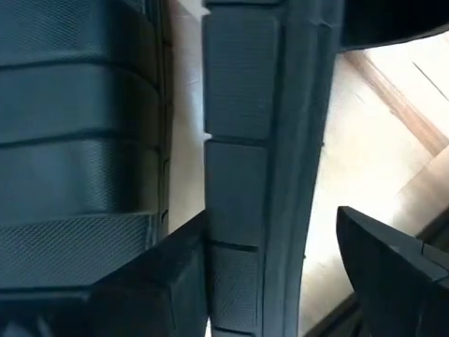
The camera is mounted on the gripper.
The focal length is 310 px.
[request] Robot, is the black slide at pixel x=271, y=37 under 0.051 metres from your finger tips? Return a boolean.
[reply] False
